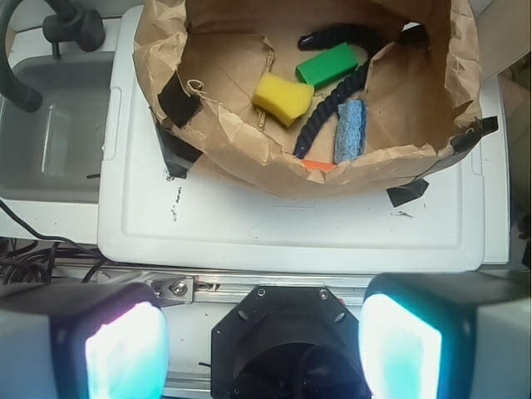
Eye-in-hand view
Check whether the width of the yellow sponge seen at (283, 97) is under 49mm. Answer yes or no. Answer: yes
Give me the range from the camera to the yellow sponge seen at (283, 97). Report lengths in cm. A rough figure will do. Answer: I'd say 26cm.
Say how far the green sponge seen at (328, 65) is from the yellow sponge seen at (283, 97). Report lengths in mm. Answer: ~72mm
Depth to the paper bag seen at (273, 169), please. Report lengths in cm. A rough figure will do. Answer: The depth is 17cm.
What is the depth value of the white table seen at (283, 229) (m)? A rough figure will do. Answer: It's roughly 0.28m from the lens.
